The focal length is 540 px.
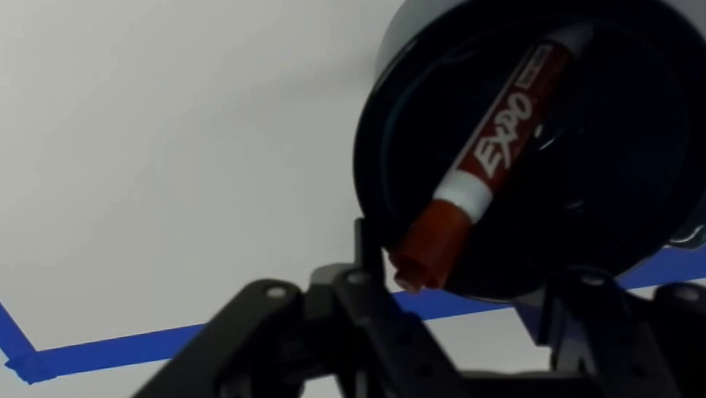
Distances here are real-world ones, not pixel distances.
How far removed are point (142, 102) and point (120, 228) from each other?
0.258 feet

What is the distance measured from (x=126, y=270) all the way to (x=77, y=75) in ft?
0.379

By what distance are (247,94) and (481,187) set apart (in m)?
0.132

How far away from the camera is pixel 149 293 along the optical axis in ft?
1.038

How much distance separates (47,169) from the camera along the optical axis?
0.906ft

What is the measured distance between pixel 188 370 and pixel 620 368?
7.3 centimetres

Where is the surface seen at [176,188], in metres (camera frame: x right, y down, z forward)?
(-0.092, -0.006, 0.277)

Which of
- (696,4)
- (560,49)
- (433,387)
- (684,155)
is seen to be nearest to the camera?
(433,387)

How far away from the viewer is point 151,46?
23.9cm

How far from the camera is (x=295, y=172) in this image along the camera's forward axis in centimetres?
26.9

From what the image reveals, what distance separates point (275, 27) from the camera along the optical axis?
23.2cm

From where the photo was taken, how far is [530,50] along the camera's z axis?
0.195 meters

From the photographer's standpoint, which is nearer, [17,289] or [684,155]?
[684,155]

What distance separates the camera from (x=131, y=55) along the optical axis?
242 mm

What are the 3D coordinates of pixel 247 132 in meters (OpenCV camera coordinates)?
(-0.051, -0.032, 0.259)

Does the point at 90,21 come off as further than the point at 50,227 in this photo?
No

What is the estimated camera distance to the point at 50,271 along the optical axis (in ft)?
1.022

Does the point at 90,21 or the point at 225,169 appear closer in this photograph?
the point at 90,21

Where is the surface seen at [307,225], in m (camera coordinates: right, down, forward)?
(-0.024, 0.014, 0.284)

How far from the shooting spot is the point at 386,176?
15.9 cm

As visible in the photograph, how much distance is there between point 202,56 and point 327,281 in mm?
152

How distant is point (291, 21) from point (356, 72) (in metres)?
0.036

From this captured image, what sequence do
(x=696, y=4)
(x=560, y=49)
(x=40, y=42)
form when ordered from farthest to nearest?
(x=40, y=42)
(x=696, y=4)
(x=560, y=49)
